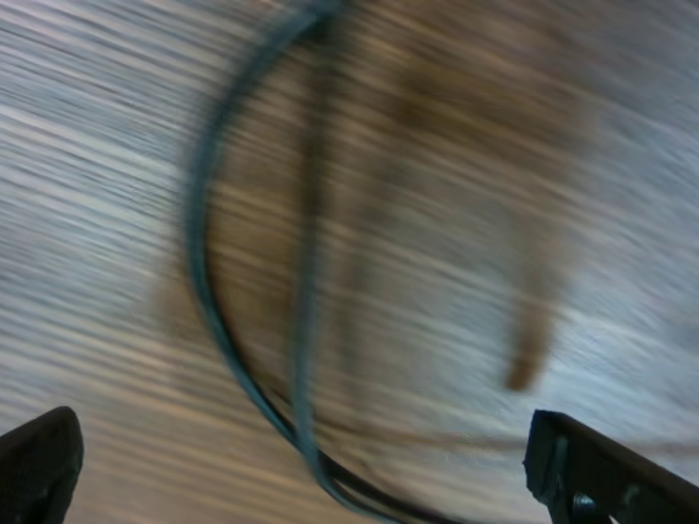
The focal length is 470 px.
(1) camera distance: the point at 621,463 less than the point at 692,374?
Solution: yes
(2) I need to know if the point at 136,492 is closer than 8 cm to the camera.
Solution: no
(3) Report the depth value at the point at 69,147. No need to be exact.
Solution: 8 cm
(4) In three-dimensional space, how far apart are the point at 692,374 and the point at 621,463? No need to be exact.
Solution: 4 cm
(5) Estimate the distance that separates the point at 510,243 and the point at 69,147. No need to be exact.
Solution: 8 cm
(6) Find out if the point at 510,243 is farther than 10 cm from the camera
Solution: no
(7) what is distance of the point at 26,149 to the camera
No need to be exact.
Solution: 8 cm
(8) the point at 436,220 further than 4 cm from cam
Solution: yes
